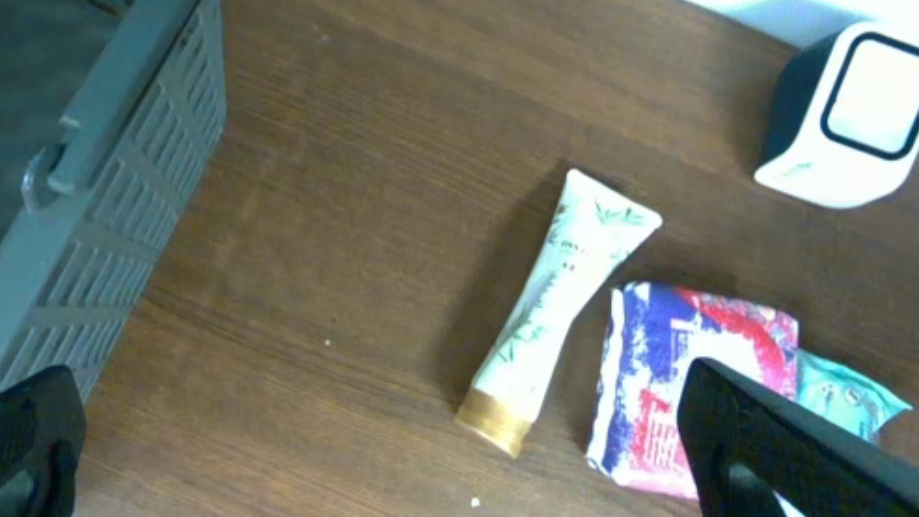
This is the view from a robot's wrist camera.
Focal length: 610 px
forward distance from the gripper tips along the tool axis to the grey basket @ column 8, row 99 - 33.5 centimeters
sideways offset of the grey basket @ column 8, row 99 from fingertips - Left: 26.6 centimeters
